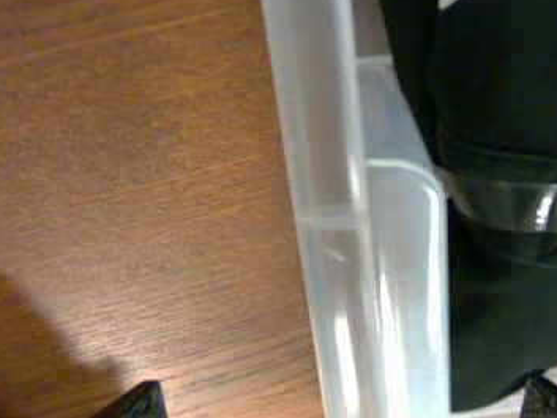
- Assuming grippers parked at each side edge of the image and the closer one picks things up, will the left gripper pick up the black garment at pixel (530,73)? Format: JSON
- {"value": "no"}
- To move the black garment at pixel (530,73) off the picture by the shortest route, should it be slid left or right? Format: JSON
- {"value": "right"}
